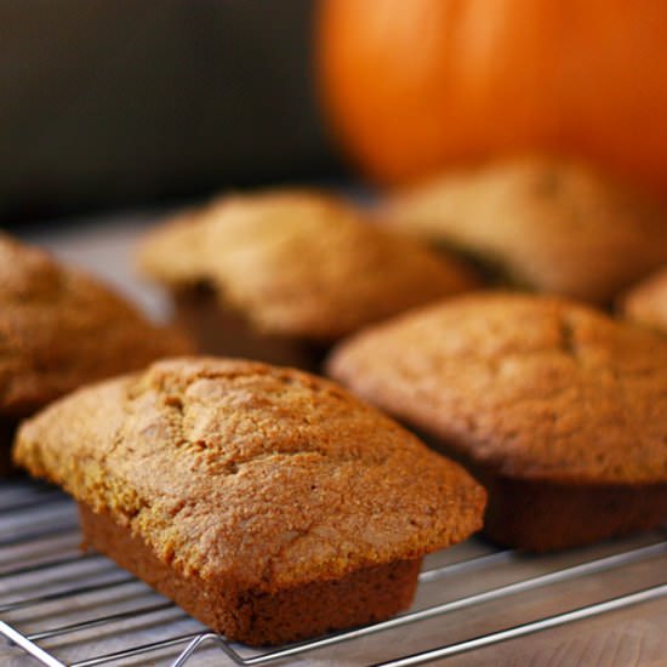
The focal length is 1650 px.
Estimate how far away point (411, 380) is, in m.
0.444
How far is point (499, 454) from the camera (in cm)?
41.2
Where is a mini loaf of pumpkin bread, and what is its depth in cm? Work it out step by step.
Pixel: (252, 492)
Opposite edges: (20, 434), (460, 540)
Size in pixels = sqrt((460 - 20)**2 + (540 - 434)**2) = 453 px
Real size ~ 10.5 cm
Distance = focal length * real size / size in pixels = 1650 * 10.5 / 453 = 38.2 cm
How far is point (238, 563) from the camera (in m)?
0.359
